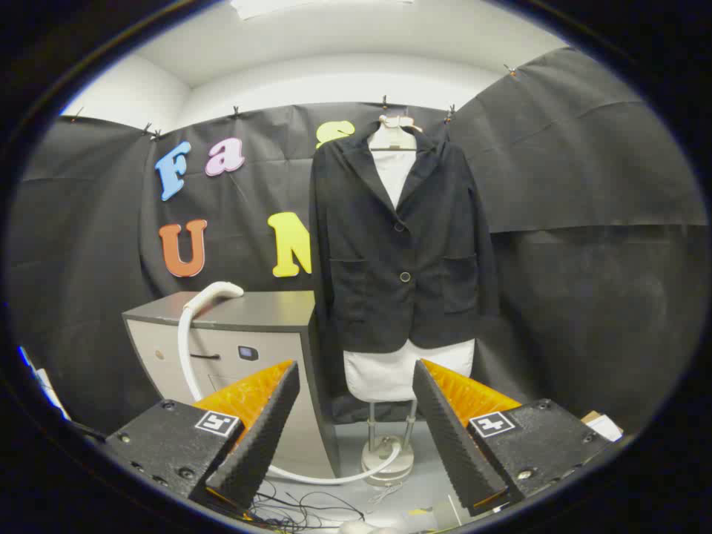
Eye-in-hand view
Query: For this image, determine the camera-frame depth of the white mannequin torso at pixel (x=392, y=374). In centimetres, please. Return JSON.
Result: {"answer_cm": 51.1}
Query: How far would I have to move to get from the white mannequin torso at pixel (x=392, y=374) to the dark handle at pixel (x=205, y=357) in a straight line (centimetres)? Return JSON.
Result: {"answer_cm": 43.8}
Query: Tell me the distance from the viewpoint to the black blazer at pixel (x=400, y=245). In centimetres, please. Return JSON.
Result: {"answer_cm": 52.8}
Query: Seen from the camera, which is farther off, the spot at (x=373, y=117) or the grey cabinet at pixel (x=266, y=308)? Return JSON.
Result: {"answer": "spot at (x=373, y=117)"}
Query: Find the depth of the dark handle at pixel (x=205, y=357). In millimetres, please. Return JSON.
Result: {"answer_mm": 416}
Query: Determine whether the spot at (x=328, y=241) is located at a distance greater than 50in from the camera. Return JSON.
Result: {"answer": false}
